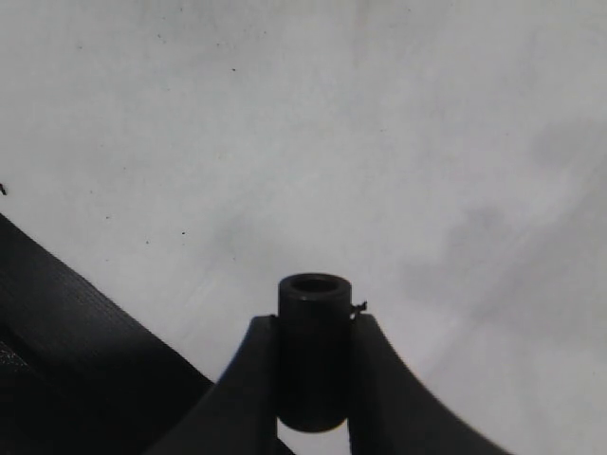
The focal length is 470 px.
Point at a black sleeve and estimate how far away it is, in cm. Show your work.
Pixel: (313, 346)
Edge pixels: (319, 273), (319, 431)
Apparent span = 431 − 273 = 158 px
True span ≈ 3.6 cm
Distance = focal length × true span / apparent span = 470 × 3.6 / 158 = 10.7 cm
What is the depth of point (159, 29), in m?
0.301
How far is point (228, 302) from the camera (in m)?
0.298
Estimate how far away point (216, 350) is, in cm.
29.8
